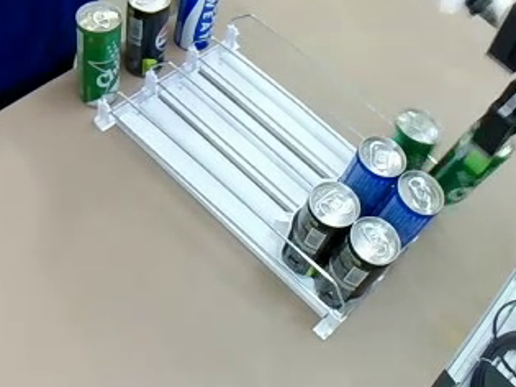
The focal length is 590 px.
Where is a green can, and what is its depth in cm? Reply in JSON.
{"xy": [97, 20], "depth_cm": 61.4}
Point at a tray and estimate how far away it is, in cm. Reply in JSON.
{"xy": [239, 136], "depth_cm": 73.4}
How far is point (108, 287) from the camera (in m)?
0.616
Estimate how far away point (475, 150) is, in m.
0.551
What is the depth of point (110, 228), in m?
0.646
